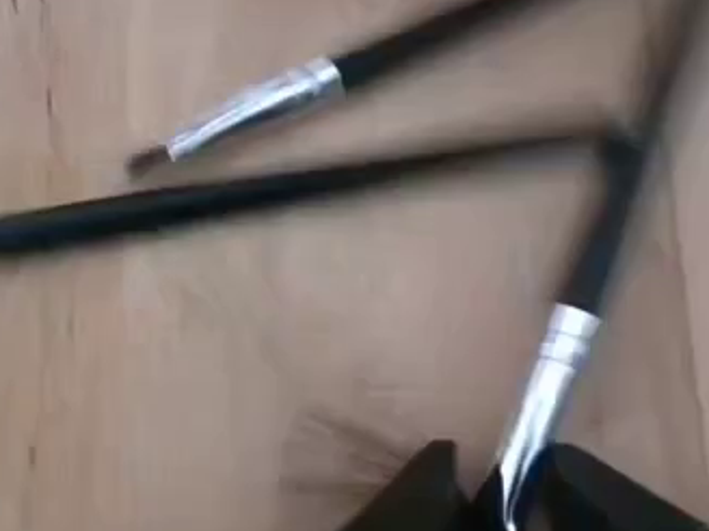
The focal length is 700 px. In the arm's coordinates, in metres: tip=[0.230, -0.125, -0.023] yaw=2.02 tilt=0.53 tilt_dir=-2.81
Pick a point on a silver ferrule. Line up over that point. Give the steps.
Silver ferrule: pixel (576, 318)
Where the gripper would land: (504, 480)
Error right in the image ≈ 0.009 m
Error up in the image ≈ 0.024 m
Image right, in the arm's axes = (cos(yaw), sin(yaw)) = (cos(2.02), sin(2.02)) = (-0.434, 0.901)
Image up, in the arm's axes = (-sin(yaw), cos(yaw)) = (-0.901, -0.434)
Move = error right × image right + error up × image up = 0.009 × (-0.434, 0.901) + 0.024 × (-0.901, -0.434) = (-0.026, -0.002) m
Target = tip + move = (0.230, -0.125) + (-0.026, -0.002) = (0.204, -0.127) m
Distance to move = √((-0.026)² + (-0.002)²) = 0.026 m
Lined up before the move (within 0.02 m)? 0.026 ≥ 0.02, so no
